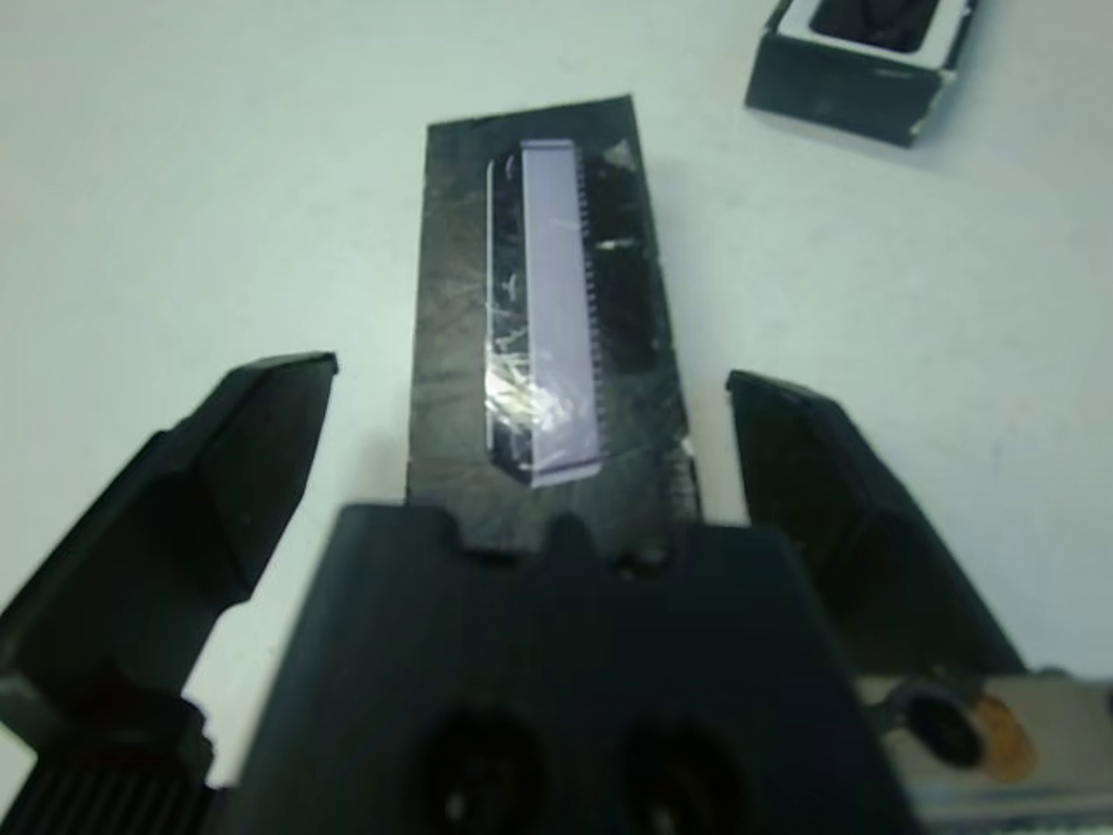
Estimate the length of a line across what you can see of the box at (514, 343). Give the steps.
True size ≈ 5.2 cm
Endpoints: (414, 357), (667, 322)
Size in pixels = sqrt((667 - 414)^2 + (357 - 322)^2) = 255 px
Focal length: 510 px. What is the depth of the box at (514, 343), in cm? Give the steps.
Distance = focal length * true size / size in pixels = 510 * 5.2 / 255 = 10.4 cm
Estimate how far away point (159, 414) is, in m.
0.150
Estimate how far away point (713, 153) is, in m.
0.155
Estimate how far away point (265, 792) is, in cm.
3.5
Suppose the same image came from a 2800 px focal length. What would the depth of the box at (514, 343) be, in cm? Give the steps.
Distance = focal length * true size / size in pixels = 2800 * 5.2 / 255 = 57.1 cm
